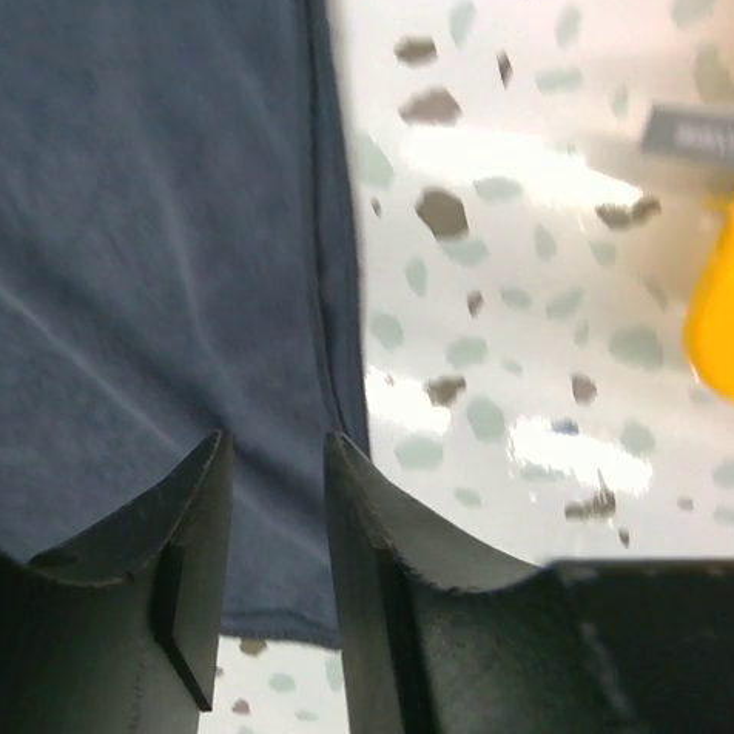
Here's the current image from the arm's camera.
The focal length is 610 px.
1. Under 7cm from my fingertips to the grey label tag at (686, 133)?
no
